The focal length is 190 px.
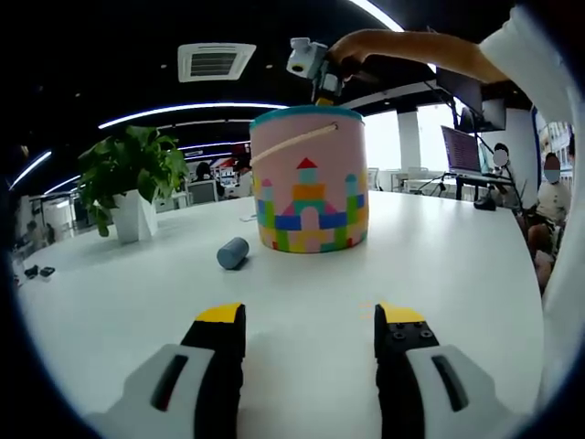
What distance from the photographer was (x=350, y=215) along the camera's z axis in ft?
0.865

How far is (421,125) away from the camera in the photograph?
3.642 metres

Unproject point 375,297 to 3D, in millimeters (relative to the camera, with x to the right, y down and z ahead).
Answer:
(65, 69, 159)

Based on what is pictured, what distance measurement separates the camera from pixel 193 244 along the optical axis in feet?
1.068

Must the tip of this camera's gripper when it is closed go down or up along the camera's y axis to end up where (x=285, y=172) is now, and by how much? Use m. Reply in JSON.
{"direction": "up", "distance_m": 0.114}

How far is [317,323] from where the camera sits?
136mm

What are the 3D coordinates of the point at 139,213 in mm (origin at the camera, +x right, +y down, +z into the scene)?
(-417, -21, 354)

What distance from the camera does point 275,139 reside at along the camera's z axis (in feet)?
0.778

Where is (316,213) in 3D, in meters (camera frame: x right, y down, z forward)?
(0.016, -0.011, 0.252)

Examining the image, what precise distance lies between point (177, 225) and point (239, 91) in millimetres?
3791

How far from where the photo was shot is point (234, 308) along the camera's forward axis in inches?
4.03

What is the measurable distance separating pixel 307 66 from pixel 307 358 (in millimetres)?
428

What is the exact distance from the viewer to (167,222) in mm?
540

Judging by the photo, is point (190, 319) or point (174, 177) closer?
point (190, 319)

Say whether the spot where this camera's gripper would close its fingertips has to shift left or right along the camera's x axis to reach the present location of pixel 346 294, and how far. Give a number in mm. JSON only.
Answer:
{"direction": "right", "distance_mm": 42}

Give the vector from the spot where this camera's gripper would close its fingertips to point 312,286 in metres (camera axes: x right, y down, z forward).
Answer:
(0.010, 0.015, 0.065)

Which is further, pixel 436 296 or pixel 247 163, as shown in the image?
pixel 247 163

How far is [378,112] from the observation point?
4.407 metres

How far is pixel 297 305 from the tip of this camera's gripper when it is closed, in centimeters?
4.2

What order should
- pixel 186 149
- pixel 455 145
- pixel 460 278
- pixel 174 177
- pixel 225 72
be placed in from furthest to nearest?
1. pixel 186 149
2. pixel 225 72
3. pixel 455 145
4. pixel 174 177
5. pixel 460 278

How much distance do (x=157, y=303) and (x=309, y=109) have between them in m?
0.291

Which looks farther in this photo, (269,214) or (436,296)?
(269,214)

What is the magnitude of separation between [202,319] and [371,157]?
18.348ft

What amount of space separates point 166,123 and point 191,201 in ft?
10.675

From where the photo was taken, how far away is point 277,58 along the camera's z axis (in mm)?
2136

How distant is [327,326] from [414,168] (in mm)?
4661

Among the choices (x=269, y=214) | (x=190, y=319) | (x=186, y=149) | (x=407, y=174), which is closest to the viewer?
(x=190, y=319)
